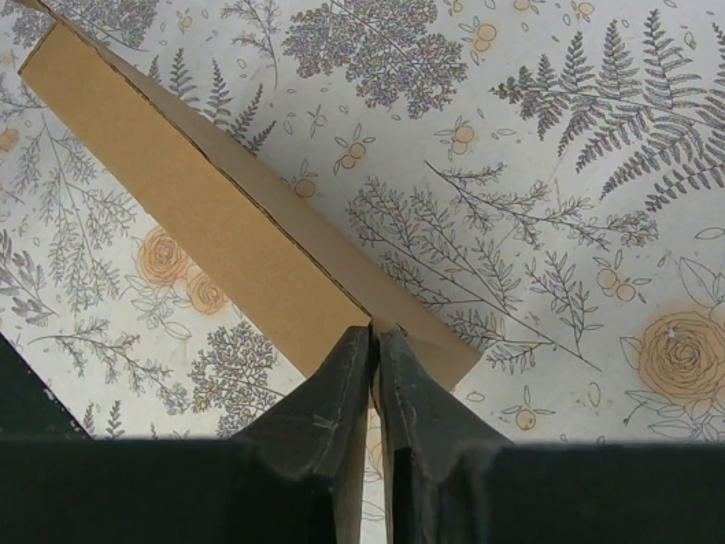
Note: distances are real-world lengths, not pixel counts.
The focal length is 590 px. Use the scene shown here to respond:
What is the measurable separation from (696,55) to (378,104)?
0.164m

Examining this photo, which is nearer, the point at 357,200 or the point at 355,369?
the point at 355,369

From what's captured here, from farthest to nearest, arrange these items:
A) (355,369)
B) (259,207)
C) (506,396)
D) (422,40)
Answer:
(422,40) → (506,396) → (259,207) → (355,369)

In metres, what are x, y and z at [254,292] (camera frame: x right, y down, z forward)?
(-0.034, 0.006, 0.189)

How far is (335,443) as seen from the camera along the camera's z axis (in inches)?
3.07

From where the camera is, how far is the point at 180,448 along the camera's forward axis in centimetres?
3.4

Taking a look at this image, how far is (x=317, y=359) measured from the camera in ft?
0.583

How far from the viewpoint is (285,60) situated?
1.196 ft

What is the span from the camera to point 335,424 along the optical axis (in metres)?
0.086

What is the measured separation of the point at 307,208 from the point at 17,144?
0.248 m

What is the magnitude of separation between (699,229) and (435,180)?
13.0 centimetres

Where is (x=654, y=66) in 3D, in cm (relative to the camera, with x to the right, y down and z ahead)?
(14.6, -10.3, 29.0)

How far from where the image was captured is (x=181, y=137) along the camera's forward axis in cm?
20.5

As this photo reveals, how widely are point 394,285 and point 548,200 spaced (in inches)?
3.52

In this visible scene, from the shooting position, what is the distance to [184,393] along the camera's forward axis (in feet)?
1.126

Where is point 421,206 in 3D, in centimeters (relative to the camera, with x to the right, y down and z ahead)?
(3.2, -3.5, 31.7)

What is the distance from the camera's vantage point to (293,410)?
0.091 metres

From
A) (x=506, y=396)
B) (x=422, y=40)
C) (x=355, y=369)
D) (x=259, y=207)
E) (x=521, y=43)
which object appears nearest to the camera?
(x=355, y=369)

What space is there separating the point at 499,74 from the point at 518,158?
4.9cm

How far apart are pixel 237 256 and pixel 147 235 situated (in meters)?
0.206

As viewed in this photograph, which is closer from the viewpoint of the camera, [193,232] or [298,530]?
[298,530]

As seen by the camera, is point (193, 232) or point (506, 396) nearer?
point (193, 232)

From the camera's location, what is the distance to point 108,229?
0.385 m
